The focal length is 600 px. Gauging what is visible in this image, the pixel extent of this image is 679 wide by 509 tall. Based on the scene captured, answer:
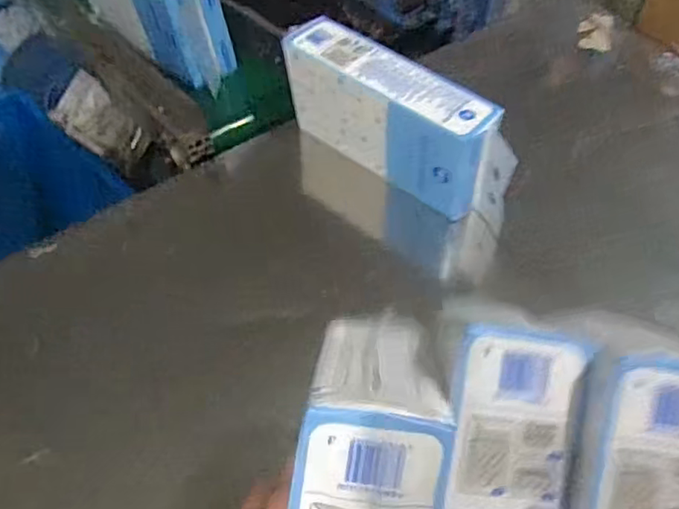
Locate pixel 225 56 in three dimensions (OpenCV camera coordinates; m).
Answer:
(-0.184, -0.331, 1.035)

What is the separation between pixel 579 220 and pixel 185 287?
0.599m

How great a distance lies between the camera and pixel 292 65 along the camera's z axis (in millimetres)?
871

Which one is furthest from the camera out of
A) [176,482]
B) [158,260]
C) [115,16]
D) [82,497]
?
[115,16]

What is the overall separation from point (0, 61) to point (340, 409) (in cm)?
173.3

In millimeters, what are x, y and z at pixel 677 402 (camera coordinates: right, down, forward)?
(200, 88, 331)

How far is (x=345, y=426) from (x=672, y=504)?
0.202m

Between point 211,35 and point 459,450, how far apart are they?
0.845m

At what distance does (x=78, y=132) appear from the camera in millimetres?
1214

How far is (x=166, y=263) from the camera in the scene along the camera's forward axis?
883 mm

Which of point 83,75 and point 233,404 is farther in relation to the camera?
point 83,75

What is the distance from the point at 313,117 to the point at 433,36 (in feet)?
3.824

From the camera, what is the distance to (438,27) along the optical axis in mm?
1878

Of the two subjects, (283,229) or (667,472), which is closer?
(667,472)

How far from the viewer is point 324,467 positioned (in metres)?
0.335

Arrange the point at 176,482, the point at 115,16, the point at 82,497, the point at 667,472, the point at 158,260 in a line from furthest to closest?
the point at 115,16
the point at 158,260
the point at 82,497
the point at 176,482
the point at 667,472

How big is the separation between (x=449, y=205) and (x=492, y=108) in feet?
0.497

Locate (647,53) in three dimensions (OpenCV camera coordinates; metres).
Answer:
(0.585, -0.383, 1.060)

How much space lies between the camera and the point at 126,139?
4.153 feet

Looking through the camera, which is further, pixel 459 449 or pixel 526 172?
pixel 526 172

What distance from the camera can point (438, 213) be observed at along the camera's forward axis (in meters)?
0.885

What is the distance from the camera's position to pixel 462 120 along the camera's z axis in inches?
29.82

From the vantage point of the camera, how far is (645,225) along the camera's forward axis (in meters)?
0.861
